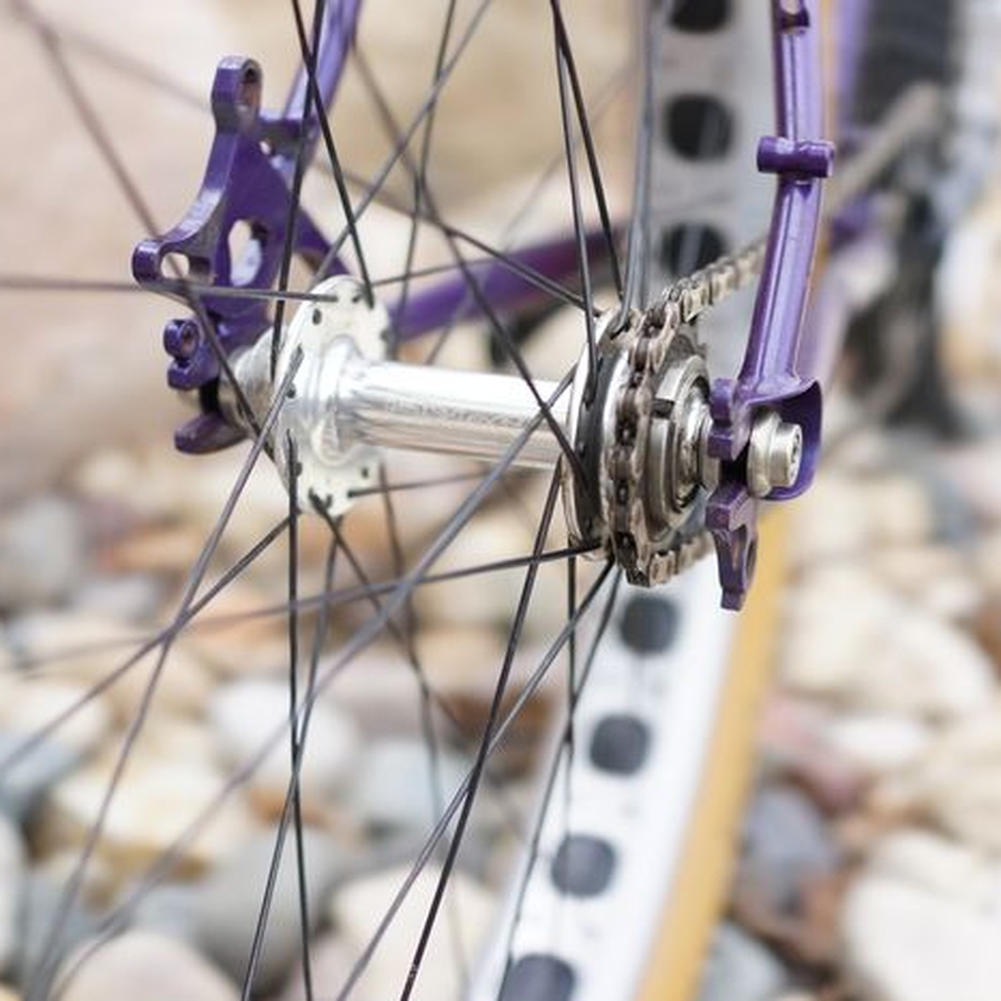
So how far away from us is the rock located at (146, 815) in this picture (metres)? 1.128 m
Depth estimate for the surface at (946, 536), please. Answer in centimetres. 135.6 cm
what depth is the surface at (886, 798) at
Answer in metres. 1.179 m
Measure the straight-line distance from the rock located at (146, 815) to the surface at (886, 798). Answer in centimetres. 30.1 cm
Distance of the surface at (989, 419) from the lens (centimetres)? 144.8 cm
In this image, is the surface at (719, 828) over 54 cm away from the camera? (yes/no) Yes
